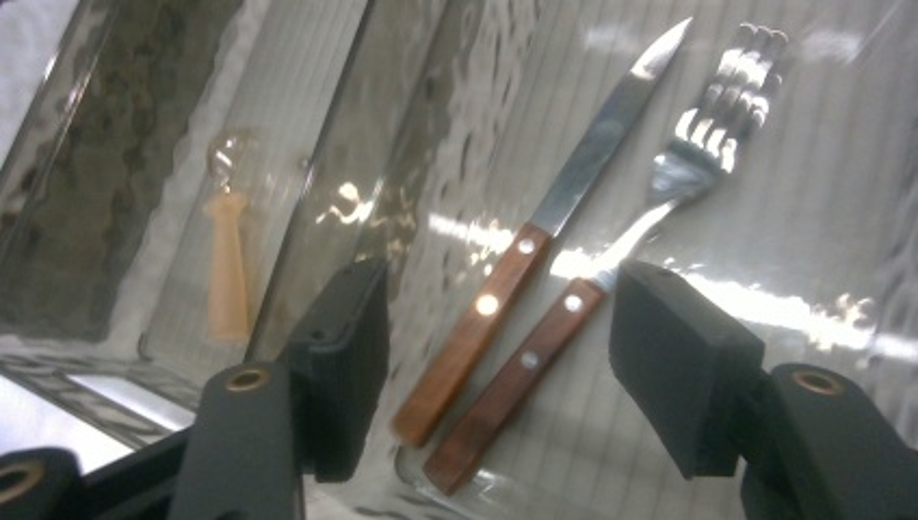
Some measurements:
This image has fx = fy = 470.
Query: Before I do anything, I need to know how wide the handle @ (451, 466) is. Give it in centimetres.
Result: 1.3 cm
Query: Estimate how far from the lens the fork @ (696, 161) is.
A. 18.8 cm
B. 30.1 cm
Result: A
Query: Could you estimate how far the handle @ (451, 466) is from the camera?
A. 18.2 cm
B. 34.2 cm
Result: A
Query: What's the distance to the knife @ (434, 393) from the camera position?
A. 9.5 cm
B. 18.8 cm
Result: B
